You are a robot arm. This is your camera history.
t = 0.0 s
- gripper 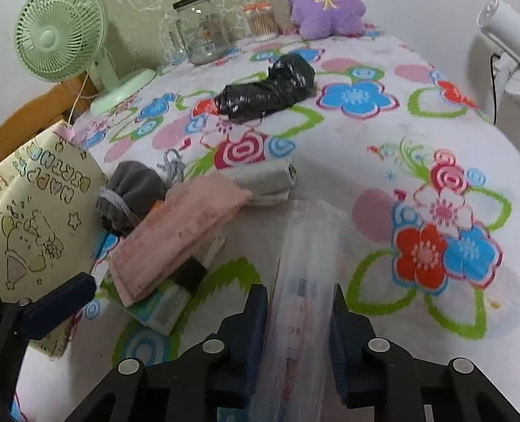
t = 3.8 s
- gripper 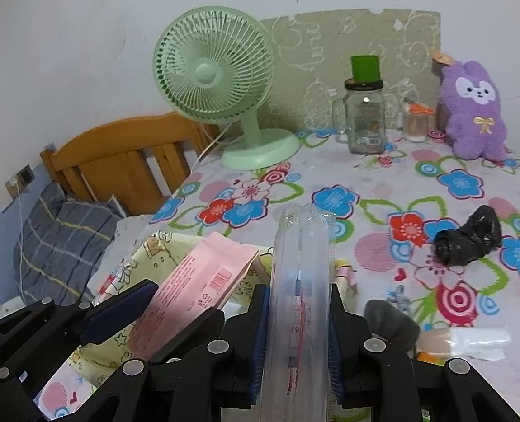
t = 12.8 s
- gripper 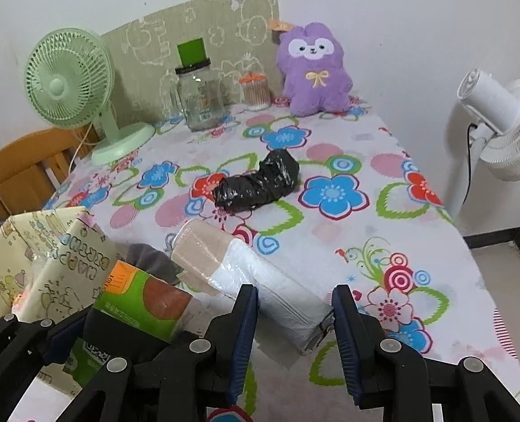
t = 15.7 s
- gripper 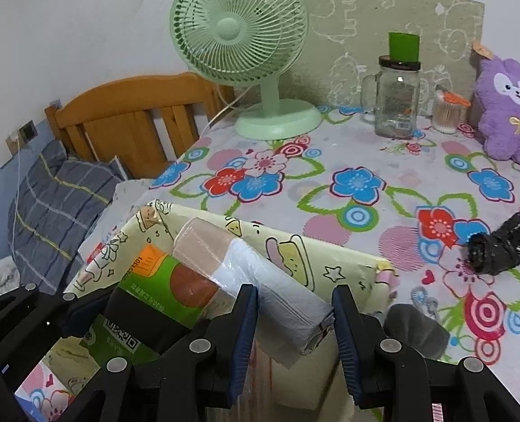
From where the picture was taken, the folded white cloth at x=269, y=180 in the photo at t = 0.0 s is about seventeen centimetres away.
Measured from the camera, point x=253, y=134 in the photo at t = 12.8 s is forty-seven centimetres away.
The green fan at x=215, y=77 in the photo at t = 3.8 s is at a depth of thirty-nine centimetres.
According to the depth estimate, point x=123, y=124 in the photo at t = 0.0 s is thirty-eight centimetres from the camera.
